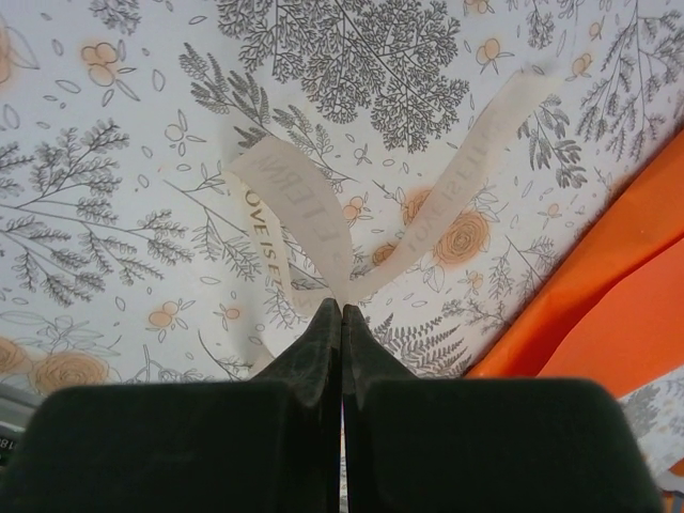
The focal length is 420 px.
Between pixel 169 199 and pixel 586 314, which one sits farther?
pixel 586 314

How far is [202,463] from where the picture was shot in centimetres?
3.0

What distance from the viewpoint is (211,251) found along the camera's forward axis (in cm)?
24.1

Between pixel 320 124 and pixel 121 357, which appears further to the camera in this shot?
pixel 121 357

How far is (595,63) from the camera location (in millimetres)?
258

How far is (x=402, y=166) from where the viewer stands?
0.826 feet

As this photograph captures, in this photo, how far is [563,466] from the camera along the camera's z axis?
0.095ft

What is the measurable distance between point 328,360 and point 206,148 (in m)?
0.157

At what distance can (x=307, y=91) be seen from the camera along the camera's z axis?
0.213 meters

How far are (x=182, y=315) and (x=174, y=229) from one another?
0.193 feet

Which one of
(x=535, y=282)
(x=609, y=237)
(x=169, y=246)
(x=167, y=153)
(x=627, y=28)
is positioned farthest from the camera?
(x=535, y=282)

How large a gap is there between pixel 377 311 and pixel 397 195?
0.297 ft

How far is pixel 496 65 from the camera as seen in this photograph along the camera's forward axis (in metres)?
0.238

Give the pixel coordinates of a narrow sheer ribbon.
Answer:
(280, 219)

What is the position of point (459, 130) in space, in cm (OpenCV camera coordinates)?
(7.3, -7.6, 25.2)

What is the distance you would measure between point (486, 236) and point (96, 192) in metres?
0.247

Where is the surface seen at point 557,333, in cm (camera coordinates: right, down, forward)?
(17.8, 6.2, 33.7)

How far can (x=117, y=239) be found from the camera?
0.220 meters
